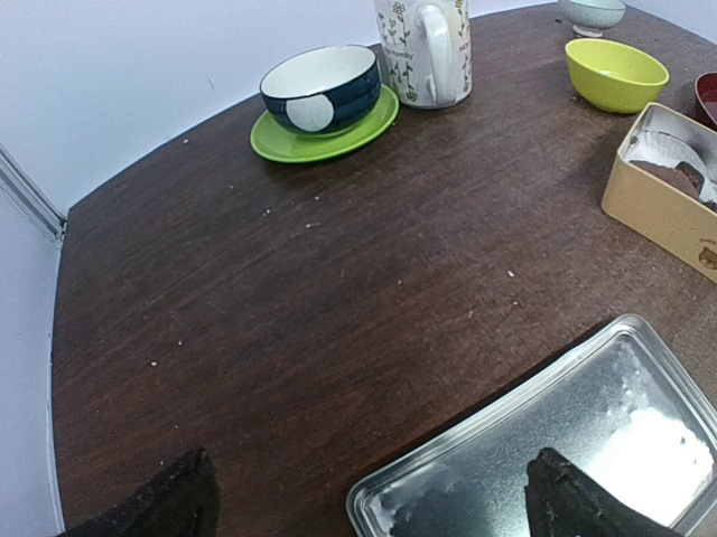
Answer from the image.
A puck slides from the metal tray near (x=616, y=405) horizontally toward the left border of the image. Will it go over the image's central vertical line?
Yes
Suppose someone pokes the tan box near (x=639, y=198) so it slides left in the picture; does it go away from the centre or toward the centre of the frame?
Toward the centre
